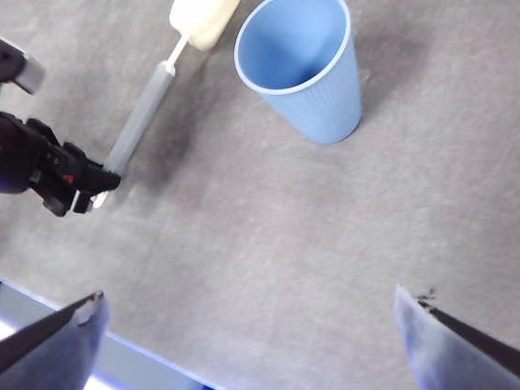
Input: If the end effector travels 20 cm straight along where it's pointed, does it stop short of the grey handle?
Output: Yes.
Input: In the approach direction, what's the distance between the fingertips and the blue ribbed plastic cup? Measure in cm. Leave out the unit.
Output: 25.4
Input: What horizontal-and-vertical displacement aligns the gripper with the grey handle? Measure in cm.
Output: 12.6 to the left, 1.2 up
